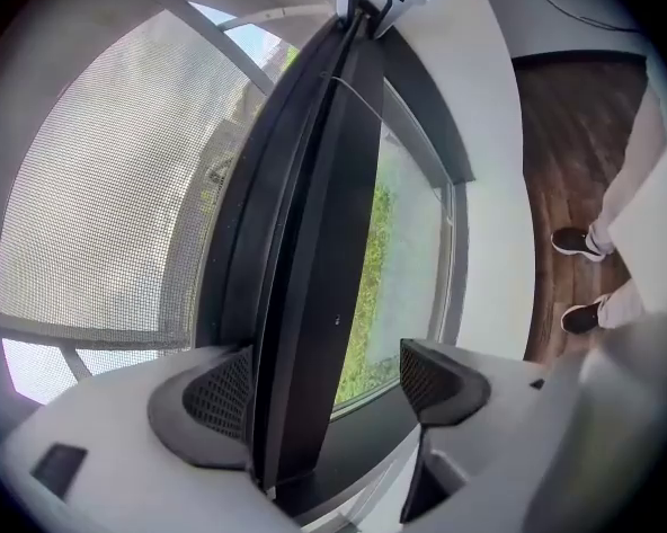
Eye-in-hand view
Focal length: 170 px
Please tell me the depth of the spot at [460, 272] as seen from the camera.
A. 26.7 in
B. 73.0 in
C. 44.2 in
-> A
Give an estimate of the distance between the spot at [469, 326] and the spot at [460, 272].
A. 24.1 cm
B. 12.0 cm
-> A
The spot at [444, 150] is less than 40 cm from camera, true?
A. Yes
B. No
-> B
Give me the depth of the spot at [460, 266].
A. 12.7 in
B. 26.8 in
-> B
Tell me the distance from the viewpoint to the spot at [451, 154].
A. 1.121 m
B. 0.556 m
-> B
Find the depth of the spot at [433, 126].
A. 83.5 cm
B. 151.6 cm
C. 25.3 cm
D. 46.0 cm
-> D
